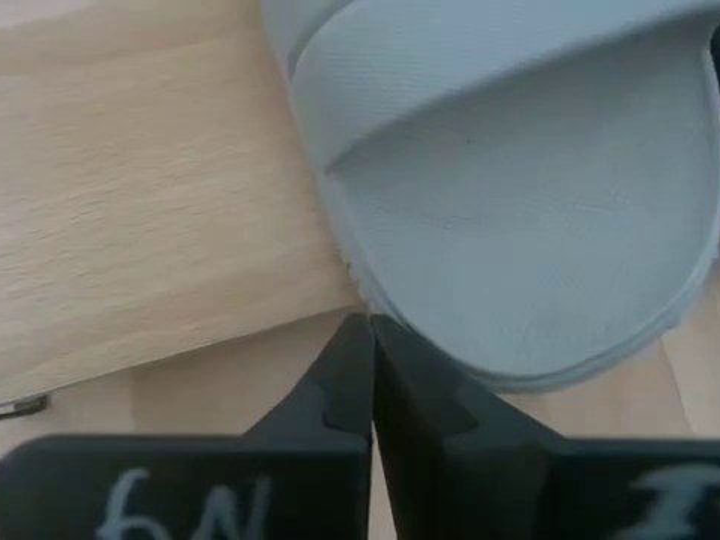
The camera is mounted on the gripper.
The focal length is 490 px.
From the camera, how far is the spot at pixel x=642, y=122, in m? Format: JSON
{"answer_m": 0.11}

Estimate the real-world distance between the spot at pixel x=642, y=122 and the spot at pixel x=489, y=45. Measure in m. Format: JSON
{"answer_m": 0.04}

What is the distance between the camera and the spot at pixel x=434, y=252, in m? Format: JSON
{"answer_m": 0.11}

